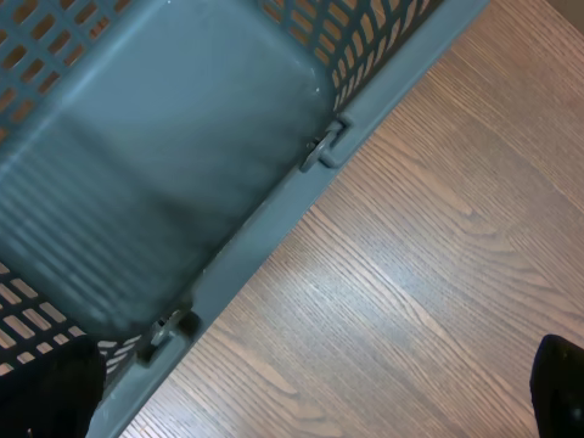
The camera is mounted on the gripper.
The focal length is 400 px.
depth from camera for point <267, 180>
Roughly 438 mm.
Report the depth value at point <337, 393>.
Roughly 439 mm.
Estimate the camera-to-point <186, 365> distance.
Roughly 432 mm.
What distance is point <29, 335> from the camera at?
Roughly 363 mm.
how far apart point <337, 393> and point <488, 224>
Roughly 261 mm.
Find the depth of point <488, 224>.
Roughly 459 mm.
